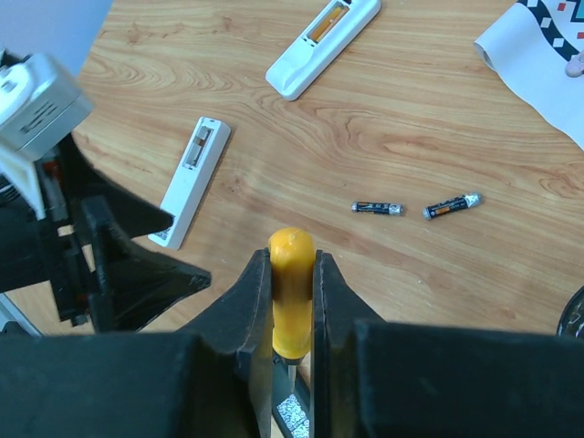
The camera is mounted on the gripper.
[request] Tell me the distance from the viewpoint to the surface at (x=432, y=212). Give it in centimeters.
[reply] 30.4
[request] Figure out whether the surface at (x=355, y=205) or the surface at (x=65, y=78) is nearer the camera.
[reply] surface at (x=65, y=78)
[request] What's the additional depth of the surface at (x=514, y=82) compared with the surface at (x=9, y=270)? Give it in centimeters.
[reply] 8.2
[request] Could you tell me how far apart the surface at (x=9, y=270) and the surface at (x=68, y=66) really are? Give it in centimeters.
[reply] 56.8
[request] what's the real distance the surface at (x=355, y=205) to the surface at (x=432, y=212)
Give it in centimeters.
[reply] 6.4
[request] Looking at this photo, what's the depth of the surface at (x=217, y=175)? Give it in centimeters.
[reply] 43.2
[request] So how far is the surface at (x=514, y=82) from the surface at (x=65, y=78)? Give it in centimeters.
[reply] 30.8
